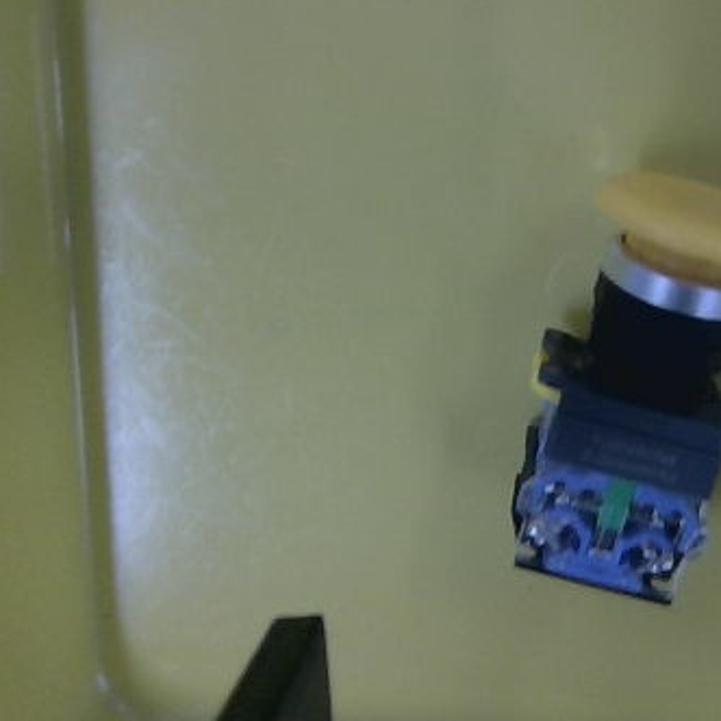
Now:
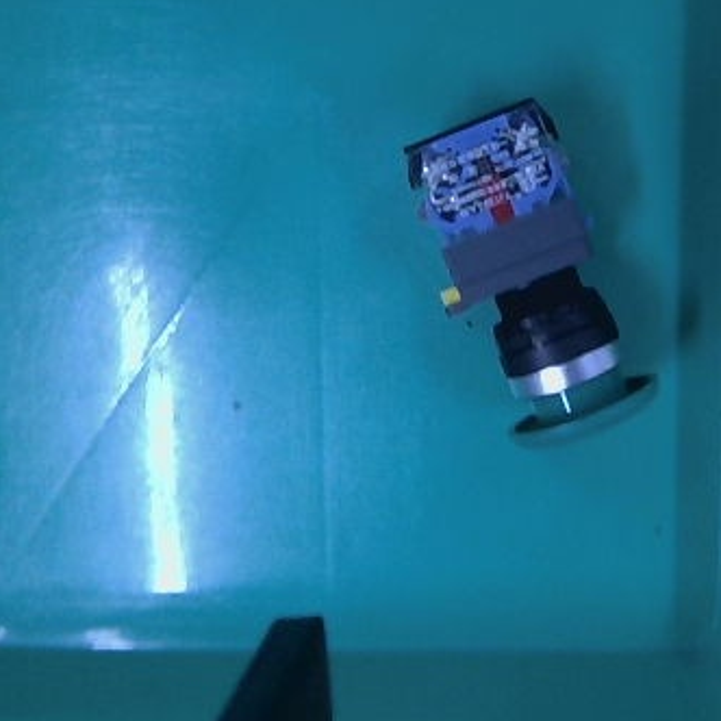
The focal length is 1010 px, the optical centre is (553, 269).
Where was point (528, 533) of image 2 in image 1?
out of view
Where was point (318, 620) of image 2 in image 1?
on the gripper
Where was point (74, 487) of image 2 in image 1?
out of view
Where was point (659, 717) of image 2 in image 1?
out of view
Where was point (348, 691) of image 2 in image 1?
out of view
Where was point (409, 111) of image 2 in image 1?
out of view
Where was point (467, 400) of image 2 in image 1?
out of view
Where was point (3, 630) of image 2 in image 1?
out of view
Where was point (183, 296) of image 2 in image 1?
out of view
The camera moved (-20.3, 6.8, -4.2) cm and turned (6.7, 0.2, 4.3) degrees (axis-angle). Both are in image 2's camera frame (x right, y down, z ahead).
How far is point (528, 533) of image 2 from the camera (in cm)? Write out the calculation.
In image 1: out of view, so can't triangulate
Depth ≈ 26.9 cm
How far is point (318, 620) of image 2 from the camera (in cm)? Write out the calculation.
In image 1: it moves with the camera, so can't triangulate
Depth ≈ 14.6 cm
